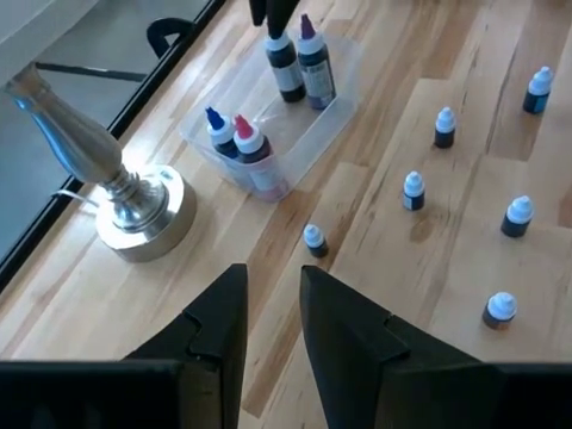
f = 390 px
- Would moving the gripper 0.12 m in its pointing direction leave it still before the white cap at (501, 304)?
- Yes
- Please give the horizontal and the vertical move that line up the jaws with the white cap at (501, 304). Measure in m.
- 0.182 m right and 0.103 m down
